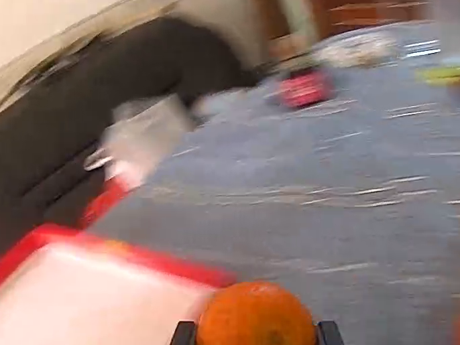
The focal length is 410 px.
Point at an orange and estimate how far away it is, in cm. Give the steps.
Location: (256, 340)
Edge pixels: (196, 343), (316, 343)
Apparent size = 316 - 196 = 120 px
Real size ≈ 3.2 cm
Depth = focal length * real size / apparent size = 410 * 3.2 / 120 = 10.9 cm
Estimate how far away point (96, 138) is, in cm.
111.4
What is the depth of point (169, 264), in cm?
28.5
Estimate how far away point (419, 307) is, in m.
0.215
